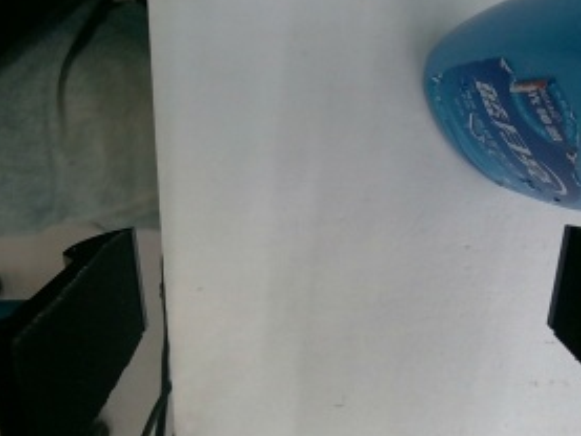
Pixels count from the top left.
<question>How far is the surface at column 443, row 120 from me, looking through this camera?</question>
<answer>8.9 inches.</answer>
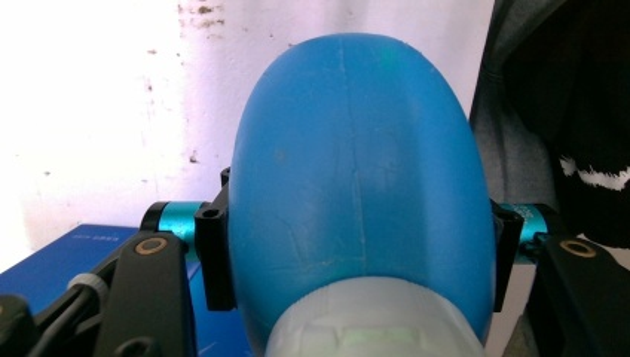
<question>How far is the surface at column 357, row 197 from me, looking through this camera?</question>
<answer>2.7 inches.</answer>
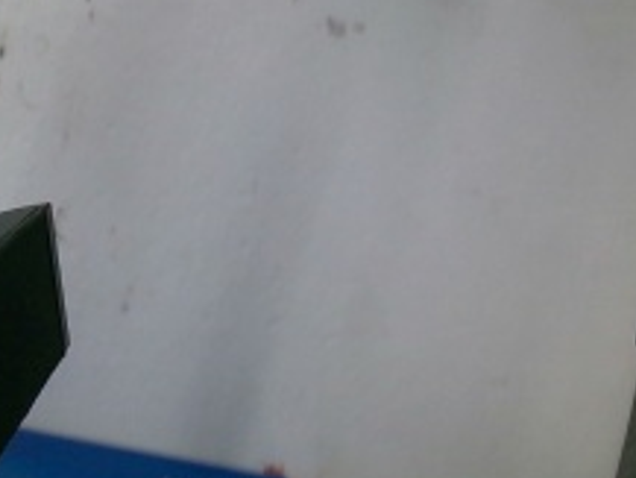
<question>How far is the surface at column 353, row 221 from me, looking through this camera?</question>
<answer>10.5 inches.</answer>
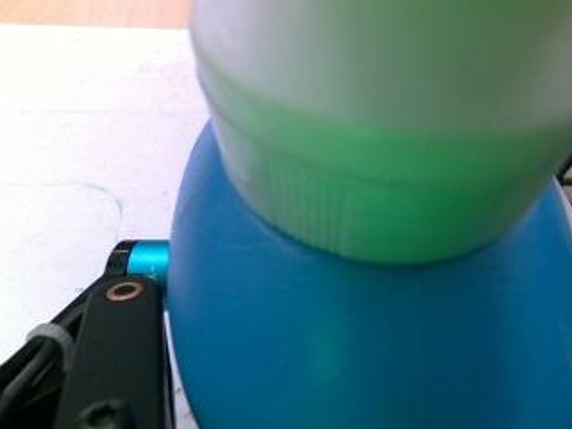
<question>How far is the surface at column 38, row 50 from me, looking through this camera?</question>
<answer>13.8 inches.</answer>
